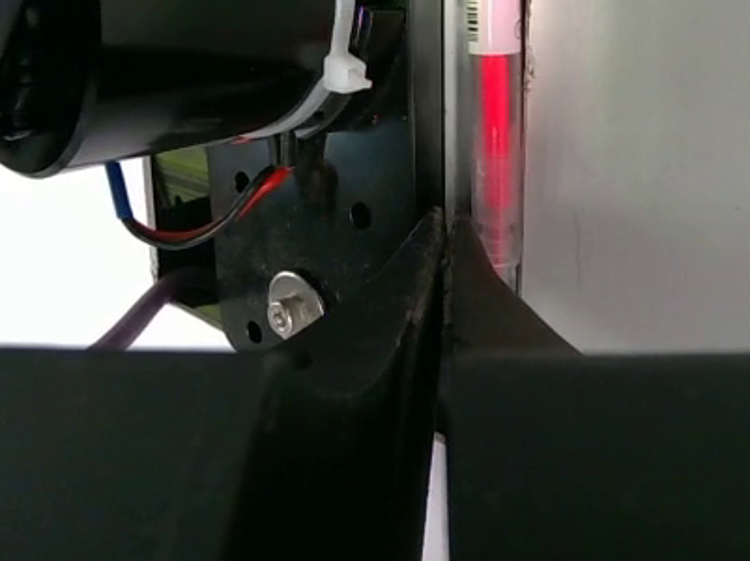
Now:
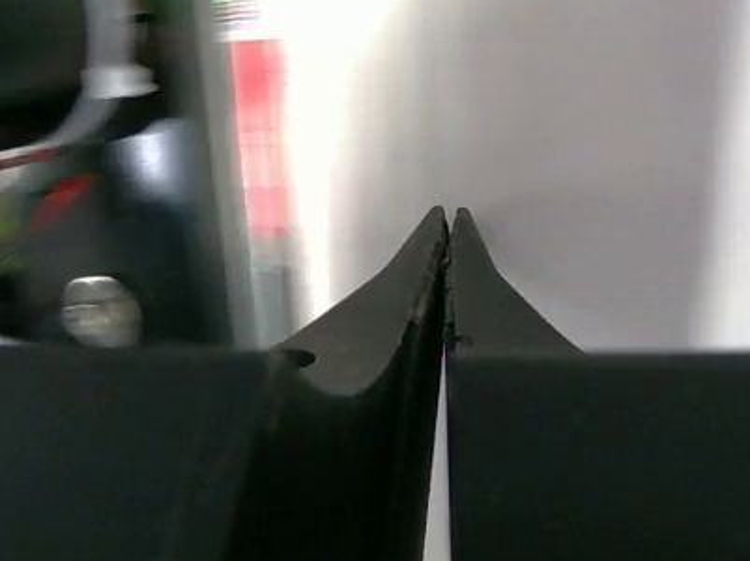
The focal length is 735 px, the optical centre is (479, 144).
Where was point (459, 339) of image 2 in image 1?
on the gripper
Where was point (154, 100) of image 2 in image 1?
[377, 93]
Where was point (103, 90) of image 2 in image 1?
[332, 82]
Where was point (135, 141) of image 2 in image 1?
[359, 134]
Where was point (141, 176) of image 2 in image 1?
[358, 173]
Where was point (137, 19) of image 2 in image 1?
[366, 2]
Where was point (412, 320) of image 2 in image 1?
on the gripper
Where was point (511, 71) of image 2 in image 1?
out of view
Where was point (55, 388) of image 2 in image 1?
on the gripper
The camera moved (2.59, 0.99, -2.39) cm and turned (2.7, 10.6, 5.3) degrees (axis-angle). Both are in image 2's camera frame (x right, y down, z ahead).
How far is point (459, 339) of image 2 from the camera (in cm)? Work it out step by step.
Match in image 1: it moves with the camera, so can't triangulate
Depth by eye ≈ 8.3 cm
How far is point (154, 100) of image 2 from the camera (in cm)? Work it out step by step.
Match in image 1: (377, 93)
Lens distortion: small
Corrected for the turn = (377, 93) rotated by (-2.7, -10.6, -5.3) degrees = (231, 143)
Disparity in x = 231 − 154 = 77 px
Pixels from centre = 231 − 479 = -248 px
Depth = (focal length × move right − pixels from centre × move ahead) ÷ disparity = (735 × 2.59 − (-248) × (-2.39)) ÷ 77 = (1903.65 − 592.72) ÷ 77 = 1310.93 ÷ 77 = 17.0 cm
